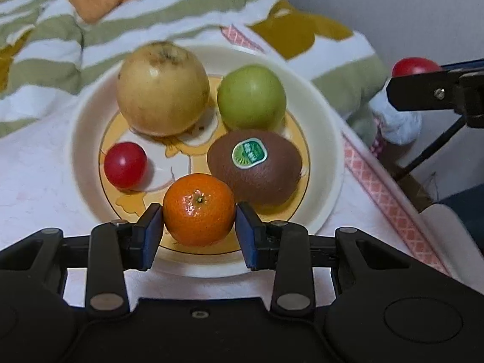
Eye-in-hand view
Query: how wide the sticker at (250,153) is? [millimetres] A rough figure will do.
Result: 22 mm
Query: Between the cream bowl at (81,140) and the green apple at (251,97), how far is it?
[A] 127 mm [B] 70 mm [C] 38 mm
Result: A
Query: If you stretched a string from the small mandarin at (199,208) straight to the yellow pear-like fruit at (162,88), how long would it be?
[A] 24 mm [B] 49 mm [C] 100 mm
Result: C
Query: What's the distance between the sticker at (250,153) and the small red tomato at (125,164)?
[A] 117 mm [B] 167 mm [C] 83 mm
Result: C
